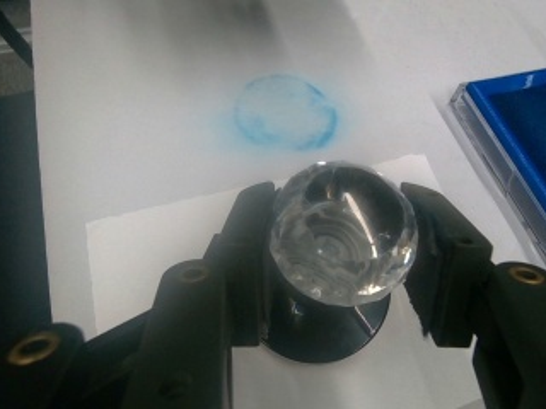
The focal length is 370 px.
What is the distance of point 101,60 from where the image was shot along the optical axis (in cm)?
18.6

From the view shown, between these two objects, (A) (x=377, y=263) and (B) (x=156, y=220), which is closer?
(A) (x=377, y=263)

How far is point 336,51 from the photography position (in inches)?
7.71

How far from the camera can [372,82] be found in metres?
0.187

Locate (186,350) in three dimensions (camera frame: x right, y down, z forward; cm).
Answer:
(-1.2, 2.1, 5.5)

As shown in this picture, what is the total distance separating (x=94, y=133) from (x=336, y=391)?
0.469ft

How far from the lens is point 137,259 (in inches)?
5.63

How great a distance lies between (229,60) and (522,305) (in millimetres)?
171

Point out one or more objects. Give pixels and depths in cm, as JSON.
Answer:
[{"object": "white paper sheet", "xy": [159, 244], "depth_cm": 14.6}, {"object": "stamp", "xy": [342, 232], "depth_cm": 8.2}]

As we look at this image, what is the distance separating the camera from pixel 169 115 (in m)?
0.173

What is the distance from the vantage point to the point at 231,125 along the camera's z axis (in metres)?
0.172

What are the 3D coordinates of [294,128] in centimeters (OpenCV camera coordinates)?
(1.0, -3.5, 17.3)

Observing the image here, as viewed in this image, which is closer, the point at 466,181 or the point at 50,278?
the point at 50,278

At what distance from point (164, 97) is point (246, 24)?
0.212 ft

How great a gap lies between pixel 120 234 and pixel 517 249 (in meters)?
0.163

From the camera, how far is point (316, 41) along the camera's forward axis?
198 millimetres

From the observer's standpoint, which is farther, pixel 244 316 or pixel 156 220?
pixel 156 220

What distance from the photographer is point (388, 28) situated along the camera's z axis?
20.6 cm
